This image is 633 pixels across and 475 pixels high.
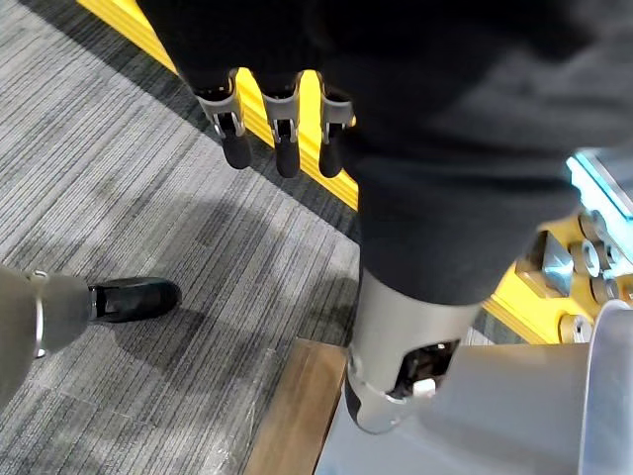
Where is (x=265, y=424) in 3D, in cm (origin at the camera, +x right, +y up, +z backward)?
(-10.9, -32.3, -54.5)

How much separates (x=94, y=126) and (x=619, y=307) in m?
0.748

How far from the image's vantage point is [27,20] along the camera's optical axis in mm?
518

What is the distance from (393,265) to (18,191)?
639mm

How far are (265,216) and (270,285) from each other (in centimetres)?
14.5

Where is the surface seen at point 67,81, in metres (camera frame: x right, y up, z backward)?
(-0.457, 0.292, -0.527)

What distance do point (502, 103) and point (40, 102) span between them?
720 millimetres

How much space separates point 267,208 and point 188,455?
459mm

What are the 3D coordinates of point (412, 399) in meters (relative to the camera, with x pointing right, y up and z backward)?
(0.028, -0.048, -0.094)

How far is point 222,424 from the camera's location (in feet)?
1.698

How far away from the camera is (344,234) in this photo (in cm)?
71.9

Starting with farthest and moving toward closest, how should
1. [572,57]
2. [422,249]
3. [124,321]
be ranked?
1. [124,321]
2. [422,249]
3. [572,57]

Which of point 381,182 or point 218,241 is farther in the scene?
point 218,241

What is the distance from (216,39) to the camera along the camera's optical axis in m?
0.072

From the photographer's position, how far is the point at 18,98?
0.488 m

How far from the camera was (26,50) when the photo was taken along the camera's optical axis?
50.7 cm

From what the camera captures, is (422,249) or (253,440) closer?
(422,249)

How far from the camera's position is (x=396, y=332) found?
7.9cm

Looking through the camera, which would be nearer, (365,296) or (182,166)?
(365,296)

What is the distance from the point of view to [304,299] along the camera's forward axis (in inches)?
24.63

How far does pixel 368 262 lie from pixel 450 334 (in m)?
0.027

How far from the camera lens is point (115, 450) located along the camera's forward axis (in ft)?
1.486

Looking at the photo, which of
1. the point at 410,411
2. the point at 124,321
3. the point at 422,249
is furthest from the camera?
the point at 124,321
